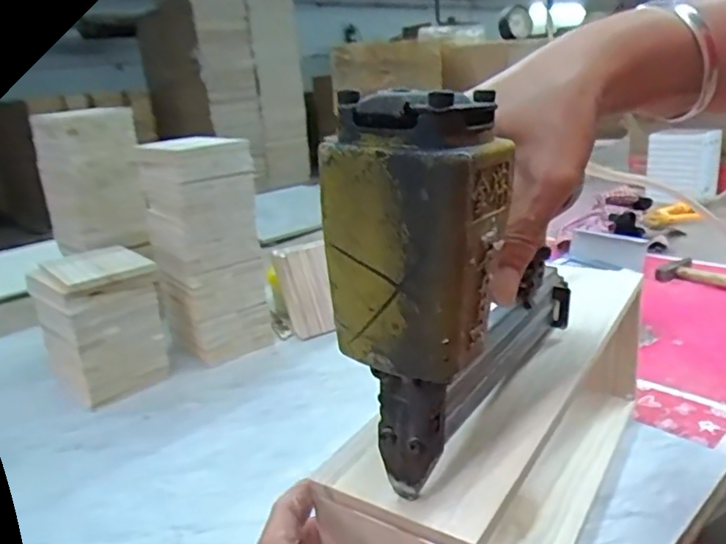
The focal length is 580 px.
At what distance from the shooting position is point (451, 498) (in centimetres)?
26.1

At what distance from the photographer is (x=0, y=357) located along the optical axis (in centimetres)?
76.8

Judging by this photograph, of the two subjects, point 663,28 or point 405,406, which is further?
point 663,28

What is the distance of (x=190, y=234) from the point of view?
630mm

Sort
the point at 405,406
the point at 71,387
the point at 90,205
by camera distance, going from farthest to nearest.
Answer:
1. the point at 90,205
2. the point at 71,387
3. the point at 405,406

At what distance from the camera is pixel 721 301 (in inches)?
30.48

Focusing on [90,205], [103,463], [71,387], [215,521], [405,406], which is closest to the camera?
[405,406]

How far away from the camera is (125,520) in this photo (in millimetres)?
444

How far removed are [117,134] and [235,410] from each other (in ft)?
1.284

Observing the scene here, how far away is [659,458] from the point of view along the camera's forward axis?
46.3 centimetres

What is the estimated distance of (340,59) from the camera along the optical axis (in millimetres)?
1638

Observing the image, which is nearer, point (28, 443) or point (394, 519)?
point (394, 519)

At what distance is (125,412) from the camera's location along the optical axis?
593 millimetres

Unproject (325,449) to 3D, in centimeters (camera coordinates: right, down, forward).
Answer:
(-3.3, 15.3, 50.3)

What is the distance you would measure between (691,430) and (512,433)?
0.977 ft

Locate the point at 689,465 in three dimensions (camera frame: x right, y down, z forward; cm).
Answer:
(25.5, 15.1, 45.6)

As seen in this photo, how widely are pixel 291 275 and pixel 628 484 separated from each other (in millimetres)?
443

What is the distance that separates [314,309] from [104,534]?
14.11 inches

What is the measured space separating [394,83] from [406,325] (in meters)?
1.441

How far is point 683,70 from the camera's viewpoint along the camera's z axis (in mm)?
288

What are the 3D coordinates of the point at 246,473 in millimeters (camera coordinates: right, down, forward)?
(-98, 168, 487)

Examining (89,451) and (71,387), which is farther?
(71,387)

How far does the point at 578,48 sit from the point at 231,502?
392mm
